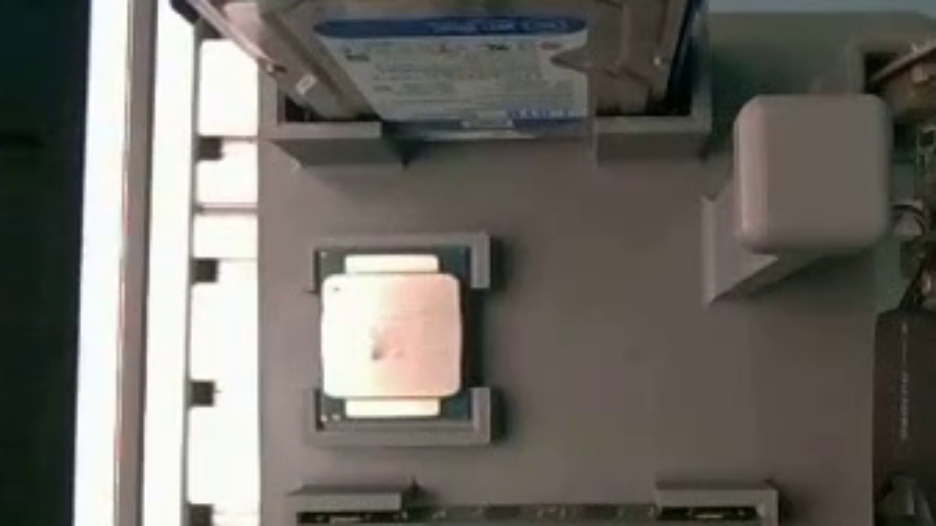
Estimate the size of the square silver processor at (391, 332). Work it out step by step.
Real span: about 4.9 cm
Edges: (391, 256), (391, 416)
Span in pixels = 416 - 256 = 160 px
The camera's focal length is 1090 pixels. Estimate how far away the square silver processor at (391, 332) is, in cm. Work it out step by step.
Depth = focal length * real span / span in pixels = 1090 * 4.9 / 160 = 33.4 cm
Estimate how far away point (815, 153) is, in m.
0.206
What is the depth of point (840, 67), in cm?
31.6
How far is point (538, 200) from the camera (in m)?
0.344
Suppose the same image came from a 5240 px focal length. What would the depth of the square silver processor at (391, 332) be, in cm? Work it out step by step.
Depth = focal length * real span / span in pixels = 5240 * 4.9 / 160 = 160.5 cm
